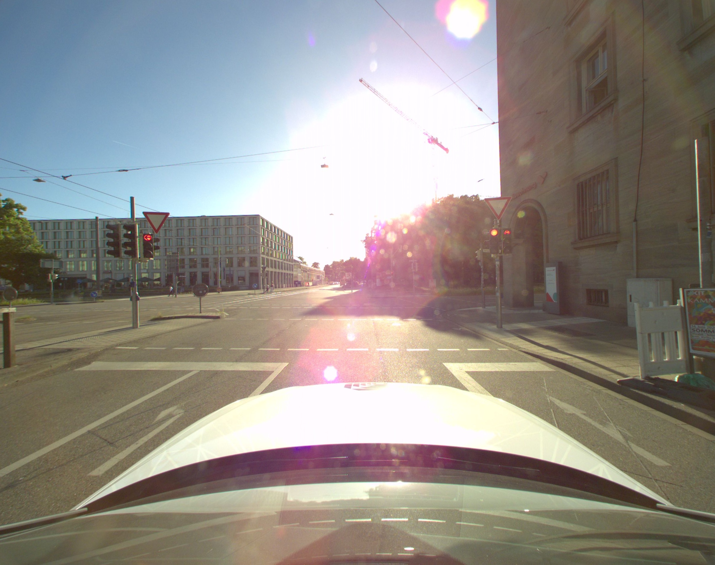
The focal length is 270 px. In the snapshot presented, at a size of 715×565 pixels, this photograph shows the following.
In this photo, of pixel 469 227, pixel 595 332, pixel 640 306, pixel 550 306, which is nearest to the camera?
pixel 640 306

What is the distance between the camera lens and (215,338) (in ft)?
24.8

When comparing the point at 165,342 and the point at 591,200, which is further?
the point at 591,200

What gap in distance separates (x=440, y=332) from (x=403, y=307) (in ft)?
26.2

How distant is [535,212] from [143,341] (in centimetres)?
1684

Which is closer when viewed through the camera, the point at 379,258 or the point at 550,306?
the point at 550,306

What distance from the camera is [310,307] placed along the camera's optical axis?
1653 centimetres

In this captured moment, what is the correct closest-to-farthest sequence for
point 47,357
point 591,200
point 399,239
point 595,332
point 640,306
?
point 640,306, point 47,357, point 595,332, point 591,200, point 399,239

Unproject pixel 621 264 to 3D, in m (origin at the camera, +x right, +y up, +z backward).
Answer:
(7.51, 0.48, -7.75)

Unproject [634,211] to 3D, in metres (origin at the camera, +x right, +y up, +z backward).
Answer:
(7.46, 1.87, -7.33)

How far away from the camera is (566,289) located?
9.91 m

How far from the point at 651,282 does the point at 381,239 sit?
50.6 metres

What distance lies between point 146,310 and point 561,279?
22.0 meters

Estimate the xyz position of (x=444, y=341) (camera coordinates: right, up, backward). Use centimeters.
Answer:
(214, -157, -698)

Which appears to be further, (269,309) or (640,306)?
(269,309)

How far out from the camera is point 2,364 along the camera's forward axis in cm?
504

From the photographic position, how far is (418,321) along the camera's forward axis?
10.6 metres

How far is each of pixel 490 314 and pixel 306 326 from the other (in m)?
7.65

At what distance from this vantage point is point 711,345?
3441 mm

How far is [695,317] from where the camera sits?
3542 mm

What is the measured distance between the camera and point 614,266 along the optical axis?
26.2 ft

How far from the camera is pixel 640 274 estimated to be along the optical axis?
7.22m

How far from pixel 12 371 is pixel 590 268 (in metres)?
14.3
